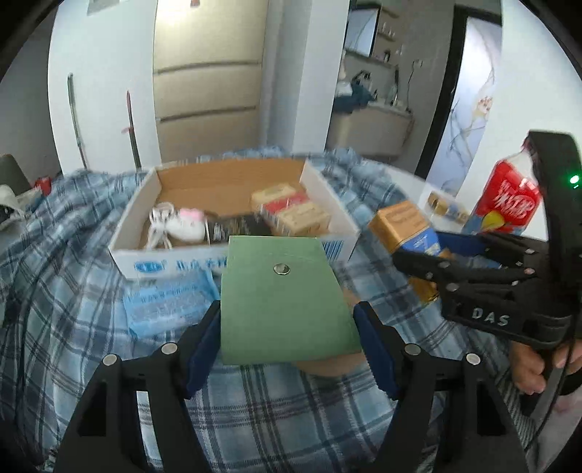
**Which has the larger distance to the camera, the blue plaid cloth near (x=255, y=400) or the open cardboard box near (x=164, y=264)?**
The open cardboard box

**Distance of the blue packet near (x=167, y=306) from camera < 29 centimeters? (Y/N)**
Y

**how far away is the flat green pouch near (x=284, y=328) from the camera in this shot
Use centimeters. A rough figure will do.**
Approximately 11 centimeters

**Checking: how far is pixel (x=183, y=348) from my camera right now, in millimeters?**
Approximately 72 millimeters

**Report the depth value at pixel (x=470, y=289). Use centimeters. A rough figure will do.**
Approximately 9 centimeters

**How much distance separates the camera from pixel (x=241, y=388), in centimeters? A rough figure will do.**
Approximately 13 centimeters

